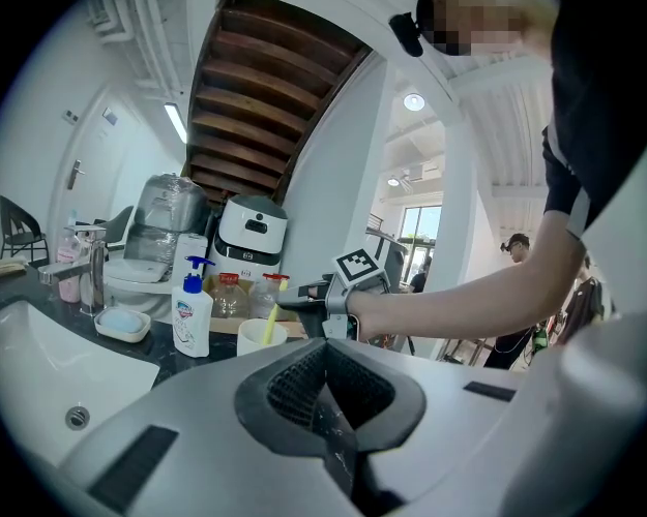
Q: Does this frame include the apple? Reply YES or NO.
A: NO
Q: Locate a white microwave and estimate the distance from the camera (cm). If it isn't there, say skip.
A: skip
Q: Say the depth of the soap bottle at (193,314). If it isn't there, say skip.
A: Approx. 19.2 centimeters
